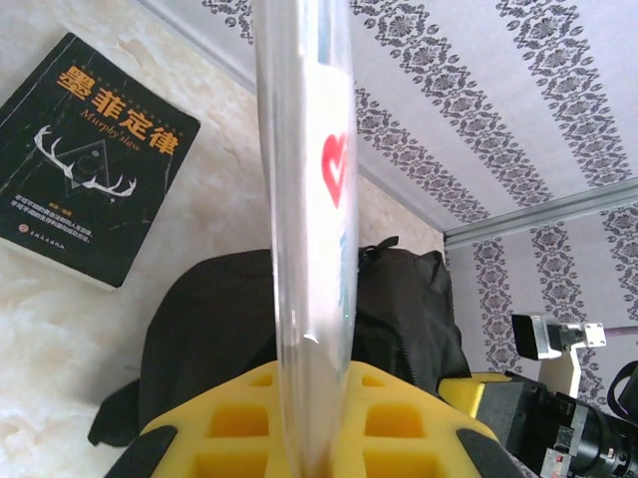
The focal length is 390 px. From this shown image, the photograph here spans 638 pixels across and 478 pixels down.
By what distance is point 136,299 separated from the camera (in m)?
0.37

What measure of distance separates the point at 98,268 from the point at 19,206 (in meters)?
0.07

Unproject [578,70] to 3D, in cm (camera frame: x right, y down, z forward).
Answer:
(37.4, -24.2, 54.4)

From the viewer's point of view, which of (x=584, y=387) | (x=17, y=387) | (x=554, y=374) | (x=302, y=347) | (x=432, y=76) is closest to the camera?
(x=302, y=347)

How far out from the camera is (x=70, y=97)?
0.36m

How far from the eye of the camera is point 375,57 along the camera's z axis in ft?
1.78

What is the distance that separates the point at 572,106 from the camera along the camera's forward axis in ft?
1.98

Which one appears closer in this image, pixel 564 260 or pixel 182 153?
pixel 182 153

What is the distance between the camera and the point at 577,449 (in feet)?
0.99

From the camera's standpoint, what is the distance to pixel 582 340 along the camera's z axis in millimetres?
339

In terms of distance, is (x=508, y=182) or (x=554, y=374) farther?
(x=508, y=182)

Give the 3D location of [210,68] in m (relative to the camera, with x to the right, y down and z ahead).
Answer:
(-0.135, -0.231, 0.517)

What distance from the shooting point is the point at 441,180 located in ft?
2.63

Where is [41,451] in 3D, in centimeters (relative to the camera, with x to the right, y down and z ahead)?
(-20.2, 15.6, 28.9)

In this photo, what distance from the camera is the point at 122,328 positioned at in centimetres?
35.4

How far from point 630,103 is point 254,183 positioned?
0.58 meters

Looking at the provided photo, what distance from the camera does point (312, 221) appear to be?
61 mm

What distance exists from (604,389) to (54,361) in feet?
2.78

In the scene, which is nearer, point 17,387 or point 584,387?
point 17,387

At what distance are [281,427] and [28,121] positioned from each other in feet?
1.23

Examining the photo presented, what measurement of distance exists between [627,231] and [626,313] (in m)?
0.16

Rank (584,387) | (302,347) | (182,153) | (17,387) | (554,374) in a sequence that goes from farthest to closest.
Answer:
(584,387), (182,153), (554,374), (17,387), (302,347)

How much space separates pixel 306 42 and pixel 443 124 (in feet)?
2.15

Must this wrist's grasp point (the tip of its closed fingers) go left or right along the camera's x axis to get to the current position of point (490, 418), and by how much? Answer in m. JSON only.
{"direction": "right", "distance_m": 0.150}

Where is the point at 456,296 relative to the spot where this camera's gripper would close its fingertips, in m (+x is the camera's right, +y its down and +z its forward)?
(0.349, 0.097, 0.859)

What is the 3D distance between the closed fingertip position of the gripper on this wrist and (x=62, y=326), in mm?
307

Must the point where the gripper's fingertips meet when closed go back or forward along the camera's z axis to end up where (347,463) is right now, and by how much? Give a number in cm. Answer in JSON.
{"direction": "back", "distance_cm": 3.6}
